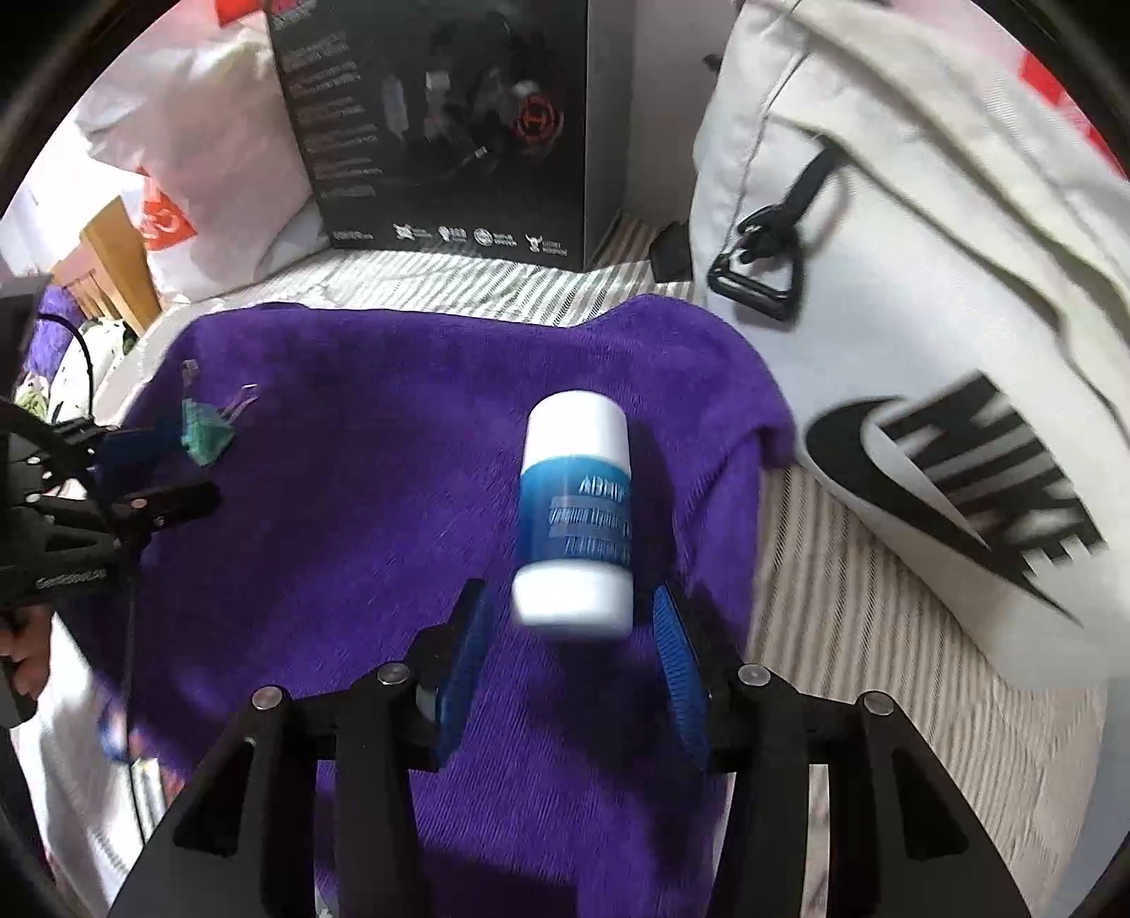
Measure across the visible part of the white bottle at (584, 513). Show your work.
True span ≈ 3.3 cm
Endpoints: (518, 512), (630, 515)
Span in pixels = √((630 - 518)² + (515 - 512)²) = 112 px
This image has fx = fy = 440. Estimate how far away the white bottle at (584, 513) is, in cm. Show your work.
Distance = focal length × true span / span in pixels = 440 × 3.3 / 112 = 13.0 cm
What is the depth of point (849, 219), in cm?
9.3
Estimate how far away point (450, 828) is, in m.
0.104
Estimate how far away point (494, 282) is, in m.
0.240
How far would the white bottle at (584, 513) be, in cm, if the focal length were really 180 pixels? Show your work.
Distance = focal length × true span / span in pixels = 180 × 3.3 / 112 = 5.3 cm
